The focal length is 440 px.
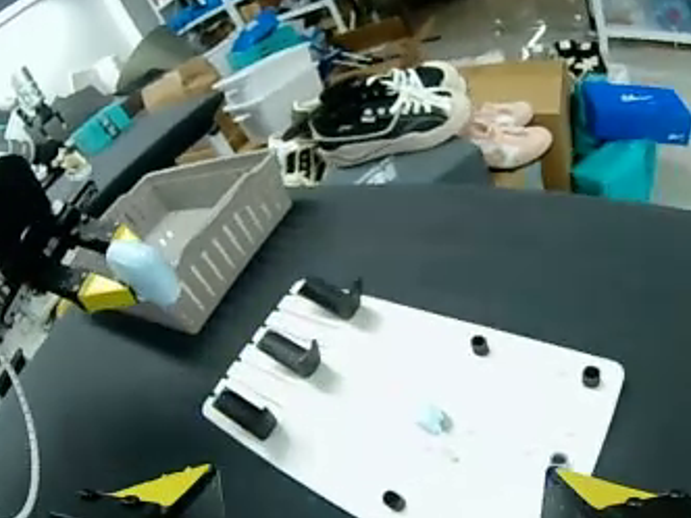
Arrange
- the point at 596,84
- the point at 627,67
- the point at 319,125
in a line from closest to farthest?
the point at 319,125
the point at 596,84
the point at 627,67

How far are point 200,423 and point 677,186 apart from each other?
1.71 meters

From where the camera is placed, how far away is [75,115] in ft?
11.93

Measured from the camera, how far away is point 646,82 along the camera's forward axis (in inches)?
74.29

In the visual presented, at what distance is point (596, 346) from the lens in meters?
0.26

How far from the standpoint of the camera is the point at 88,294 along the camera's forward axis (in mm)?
259

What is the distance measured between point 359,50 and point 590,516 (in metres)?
2.99

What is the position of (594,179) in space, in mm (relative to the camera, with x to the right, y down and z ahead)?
(650, -228, 1021)

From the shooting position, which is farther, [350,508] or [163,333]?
[163,333]

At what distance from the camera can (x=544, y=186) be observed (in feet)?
3.58

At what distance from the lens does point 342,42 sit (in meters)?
2.68

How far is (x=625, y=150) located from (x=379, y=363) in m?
1.13

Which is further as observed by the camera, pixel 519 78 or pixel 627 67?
pixel 627 67

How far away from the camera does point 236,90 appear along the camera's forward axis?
171.5 centimetres

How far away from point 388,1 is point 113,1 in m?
3.03

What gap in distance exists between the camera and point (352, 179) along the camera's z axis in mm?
805

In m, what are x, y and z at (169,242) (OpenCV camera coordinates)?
(-0.278, -0.032, 0.658)

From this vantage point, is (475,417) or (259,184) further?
(259,184)

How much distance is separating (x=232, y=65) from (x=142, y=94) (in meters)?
0.59

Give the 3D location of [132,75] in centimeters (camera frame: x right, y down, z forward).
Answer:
(-205.2, -179.8, 361.0)

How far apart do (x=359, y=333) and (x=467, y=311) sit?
88 millimetres

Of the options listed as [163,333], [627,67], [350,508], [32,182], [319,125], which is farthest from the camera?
[627,67]

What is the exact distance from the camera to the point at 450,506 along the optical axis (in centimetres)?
22.0
